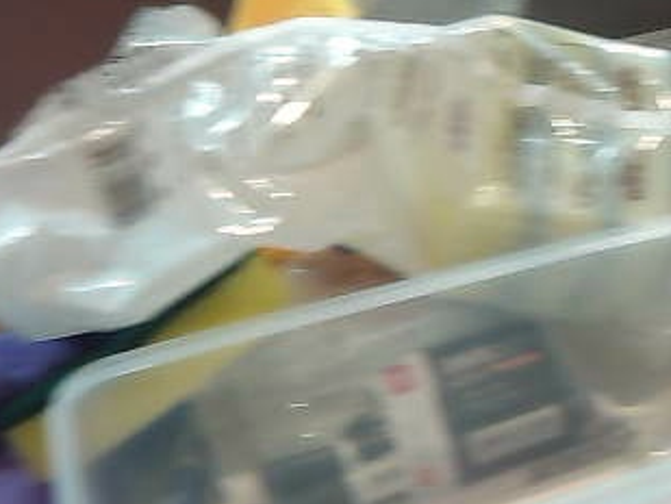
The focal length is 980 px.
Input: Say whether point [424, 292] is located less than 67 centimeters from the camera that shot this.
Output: yes
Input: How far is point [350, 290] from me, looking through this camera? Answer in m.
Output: roughly 0.40 meters
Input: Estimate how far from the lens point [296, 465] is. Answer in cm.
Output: roughly 37 centimeters
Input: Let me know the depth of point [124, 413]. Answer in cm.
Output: roughly 33 centimeters
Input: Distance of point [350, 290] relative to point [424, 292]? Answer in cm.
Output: roughly 6 centimeters
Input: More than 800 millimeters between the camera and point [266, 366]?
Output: no
